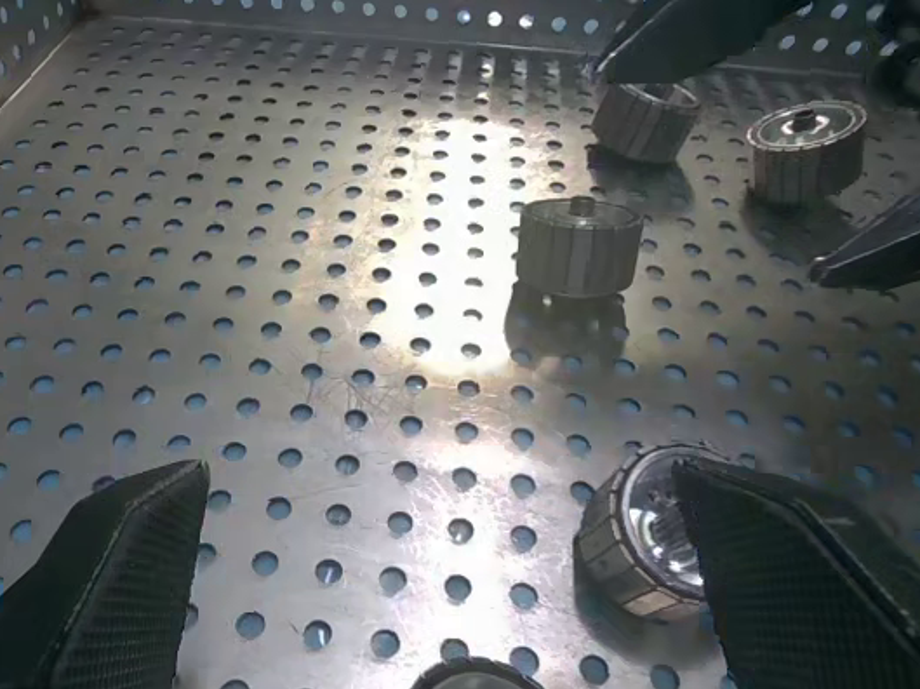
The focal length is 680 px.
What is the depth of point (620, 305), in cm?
21.8
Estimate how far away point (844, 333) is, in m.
0.21
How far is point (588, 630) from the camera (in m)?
0.15
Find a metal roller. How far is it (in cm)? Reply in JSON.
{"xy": [580, 242], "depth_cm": 19.5}
